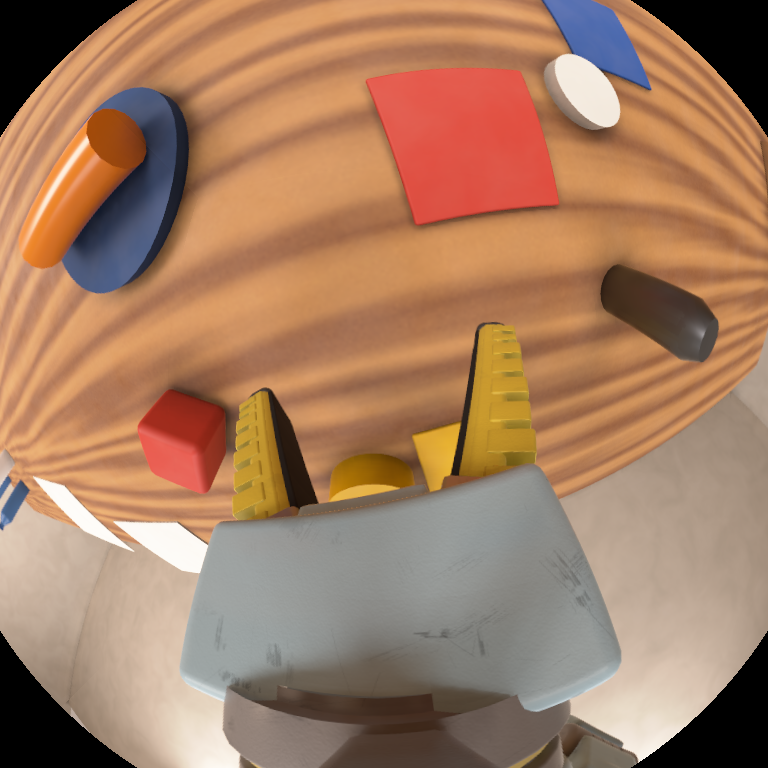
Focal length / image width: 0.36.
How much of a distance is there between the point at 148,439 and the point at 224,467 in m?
0.107

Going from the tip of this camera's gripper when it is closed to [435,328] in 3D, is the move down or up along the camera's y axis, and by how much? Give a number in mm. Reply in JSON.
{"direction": "up", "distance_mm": 34}

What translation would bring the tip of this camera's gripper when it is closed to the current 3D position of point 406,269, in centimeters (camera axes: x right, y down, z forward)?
(1.8, -6.5, 1.3)

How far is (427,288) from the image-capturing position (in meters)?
0.160

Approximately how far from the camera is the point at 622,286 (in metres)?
0.136

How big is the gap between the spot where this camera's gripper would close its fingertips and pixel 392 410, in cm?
7.3

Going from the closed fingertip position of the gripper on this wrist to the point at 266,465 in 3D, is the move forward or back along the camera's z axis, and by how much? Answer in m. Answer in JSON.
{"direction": "back", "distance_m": 0.055}

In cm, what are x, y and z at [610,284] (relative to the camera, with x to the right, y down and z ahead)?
(17.0, -7.5, 14.8)

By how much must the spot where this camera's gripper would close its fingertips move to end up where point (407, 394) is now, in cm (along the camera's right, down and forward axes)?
(2.2, 1.0, 6.1)

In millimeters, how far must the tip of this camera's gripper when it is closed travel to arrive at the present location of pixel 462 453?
78

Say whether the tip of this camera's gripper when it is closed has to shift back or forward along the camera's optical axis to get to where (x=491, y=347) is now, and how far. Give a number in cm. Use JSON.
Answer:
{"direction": "back", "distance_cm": 3.6}

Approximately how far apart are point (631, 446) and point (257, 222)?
491 millimetres

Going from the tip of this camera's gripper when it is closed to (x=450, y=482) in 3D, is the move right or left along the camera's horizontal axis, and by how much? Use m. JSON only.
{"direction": "right", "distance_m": 0.020}

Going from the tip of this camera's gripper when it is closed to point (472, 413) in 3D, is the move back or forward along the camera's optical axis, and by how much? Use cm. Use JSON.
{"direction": "back", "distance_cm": 6.0}

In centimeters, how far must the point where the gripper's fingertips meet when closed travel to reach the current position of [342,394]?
6.5

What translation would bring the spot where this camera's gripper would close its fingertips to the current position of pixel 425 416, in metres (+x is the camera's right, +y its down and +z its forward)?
(0.037, 0.028, 0.074)

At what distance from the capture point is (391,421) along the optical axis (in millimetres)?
215

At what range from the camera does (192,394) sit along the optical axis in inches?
7.54

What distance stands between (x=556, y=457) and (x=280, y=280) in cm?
31.6

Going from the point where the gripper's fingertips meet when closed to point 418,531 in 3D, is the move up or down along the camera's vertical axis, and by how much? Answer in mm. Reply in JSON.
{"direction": "down", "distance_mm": 28}
